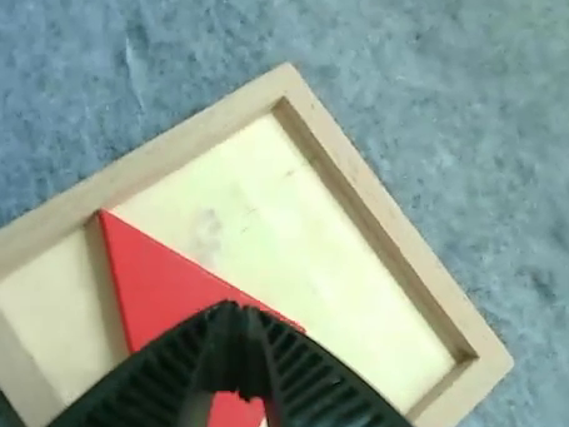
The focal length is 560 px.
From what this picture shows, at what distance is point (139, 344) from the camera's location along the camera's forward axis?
0.15 m

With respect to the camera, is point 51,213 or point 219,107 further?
point 219,107

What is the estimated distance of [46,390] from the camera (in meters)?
0.14

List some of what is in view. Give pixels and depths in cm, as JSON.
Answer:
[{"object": "tray", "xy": [392, 229], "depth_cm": 18.2}, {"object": "red triangle", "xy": [154, 273], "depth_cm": 16.0}]

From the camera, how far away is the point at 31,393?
14.3 centimetres

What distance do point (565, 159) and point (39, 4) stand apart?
7.66 inches

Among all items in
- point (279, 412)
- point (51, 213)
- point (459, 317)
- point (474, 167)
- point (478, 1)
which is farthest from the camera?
point (478, 1)

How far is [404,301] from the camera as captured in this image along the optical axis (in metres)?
0.18

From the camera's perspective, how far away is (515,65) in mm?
223

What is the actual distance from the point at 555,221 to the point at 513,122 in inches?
1.57

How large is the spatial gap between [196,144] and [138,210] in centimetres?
2.7

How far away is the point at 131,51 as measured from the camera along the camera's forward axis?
183mm

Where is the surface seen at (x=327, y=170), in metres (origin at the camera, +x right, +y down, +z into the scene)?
(0.014, -0.014, 0.187)

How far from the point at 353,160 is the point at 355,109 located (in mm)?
23

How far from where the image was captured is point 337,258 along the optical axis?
180mm

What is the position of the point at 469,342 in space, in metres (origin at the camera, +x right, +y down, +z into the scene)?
(0.057, 0.040, 0.177)

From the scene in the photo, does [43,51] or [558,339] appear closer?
[43,51]

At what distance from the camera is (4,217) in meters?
0.16
